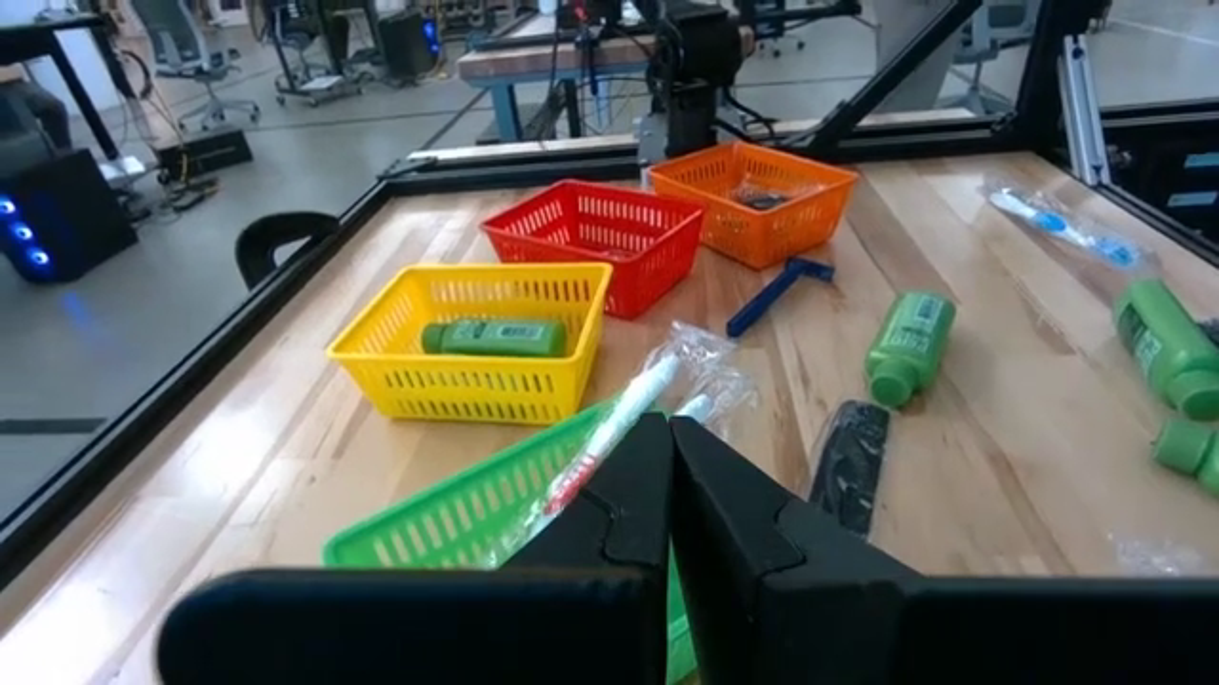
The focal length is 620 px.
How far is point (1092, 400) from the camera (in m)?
0.343
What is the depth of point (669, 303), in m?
0.479
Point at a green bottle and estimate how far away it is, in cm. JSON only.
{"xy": [911, 339], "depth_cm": 36.2}
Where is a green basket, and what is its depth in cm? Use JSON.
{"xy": [433, 531], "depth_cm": 26.5}
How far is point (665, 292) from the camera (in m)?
0.487
